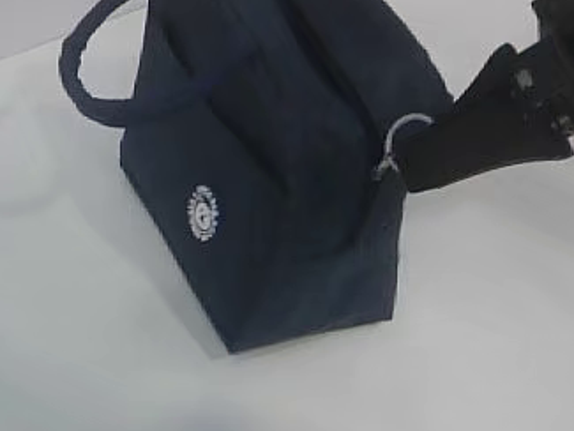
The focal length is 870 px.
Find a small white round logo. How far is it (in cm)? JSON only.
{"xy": [200, 214], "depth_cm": 54.6}
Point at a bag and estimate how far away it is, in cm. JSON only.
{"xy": [267, 136], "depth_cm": 47.1}
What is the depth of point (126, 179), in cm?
65.9
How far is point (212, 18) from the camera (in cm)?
47.4
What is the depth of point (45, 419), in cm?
51.4
